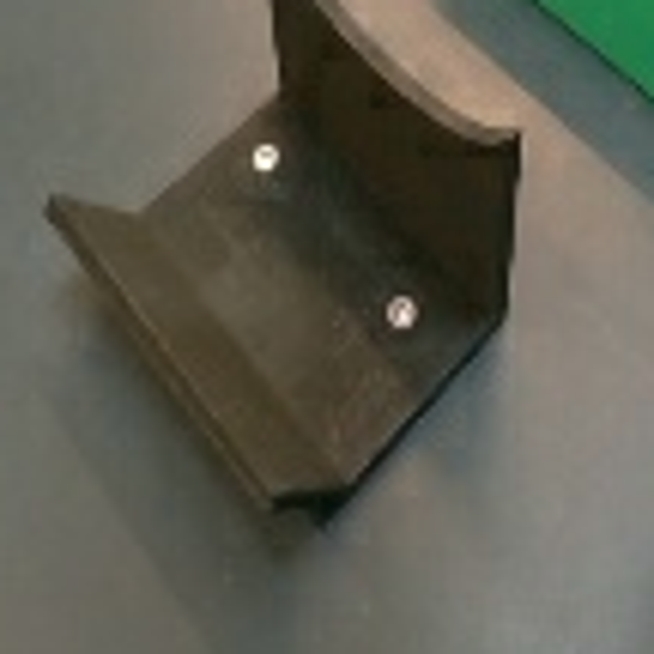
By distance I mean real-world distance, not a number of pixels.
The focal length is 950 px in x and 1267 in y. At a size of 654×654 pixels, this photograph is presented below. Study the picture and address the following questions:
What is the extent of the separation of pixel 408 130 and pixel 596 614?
0.133m

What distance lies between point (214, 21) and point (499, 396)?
0.605ft

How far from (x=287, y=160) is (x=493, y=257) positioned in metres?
0.096

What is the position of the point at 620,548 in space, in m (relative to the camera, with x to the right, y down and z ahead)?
(0.095, 0.054, 0.297)

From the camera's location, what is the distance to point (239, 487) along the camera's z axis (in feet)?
1.049

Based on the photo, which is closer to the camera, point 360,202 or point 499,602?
point 499,602

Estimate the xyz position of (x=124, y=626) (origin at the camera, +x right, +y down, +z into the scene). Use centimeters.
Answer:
(-6.2, 6.9, 30.3)

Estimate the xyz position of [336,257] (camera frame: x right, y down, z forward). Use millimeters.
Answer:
(4, -19, 348)

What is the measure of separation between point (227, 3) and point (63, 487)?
0.181 m

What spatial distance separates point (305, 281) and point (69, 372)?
3.36 inches

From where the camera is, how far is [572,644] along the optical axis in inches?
11.22

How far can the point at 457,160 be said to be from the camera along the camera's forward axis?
0.992ft

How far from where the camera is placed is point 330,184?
364 mm

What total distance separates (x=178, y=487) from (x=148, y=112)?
131 millimetres

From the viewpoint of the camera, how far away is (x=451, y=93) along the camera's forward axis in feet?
1.272

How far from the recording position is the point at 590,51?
1.289 feet

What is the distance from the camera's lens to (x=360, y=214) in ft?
1.168

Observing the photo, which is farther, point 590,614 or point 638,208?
point 638,208

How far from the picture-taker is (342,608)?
29.8cm

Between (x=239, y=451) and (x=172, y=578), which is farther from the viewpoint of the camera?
(x=172, y=578)

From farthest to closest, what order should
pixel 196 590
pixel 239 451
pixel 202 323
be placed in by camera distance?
pixel 202 323 → pixel 196 590 → pixel 239 451

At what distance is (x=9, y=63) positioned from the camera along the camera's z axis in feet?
1.358

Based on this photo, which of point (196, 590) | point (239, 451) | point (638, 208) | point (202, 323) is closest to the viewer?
point (239, 451)
